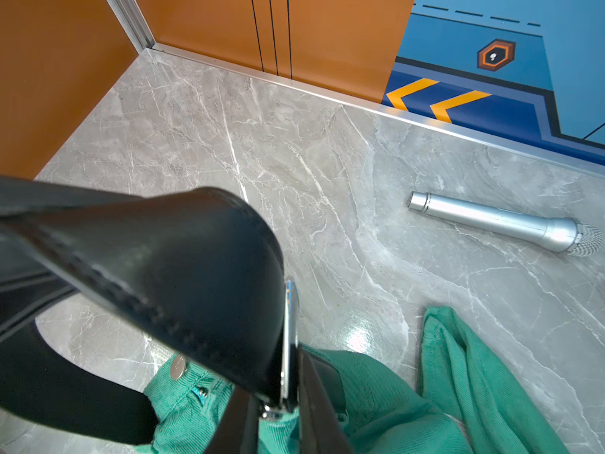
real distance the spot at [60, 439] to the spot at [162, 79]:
63.1 centimetres
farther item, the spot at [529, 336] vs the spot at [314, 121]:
the spot at [314, 121]
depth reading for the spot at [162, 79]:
55.3 centimetres
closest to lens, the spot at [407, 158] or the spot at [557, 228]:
the spot at [557, 228]
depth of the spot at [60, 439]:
32.2 centimetres
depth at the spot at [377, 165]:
46.5 centimetres
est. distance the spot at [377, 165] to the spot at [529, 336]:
30.6 centimetres
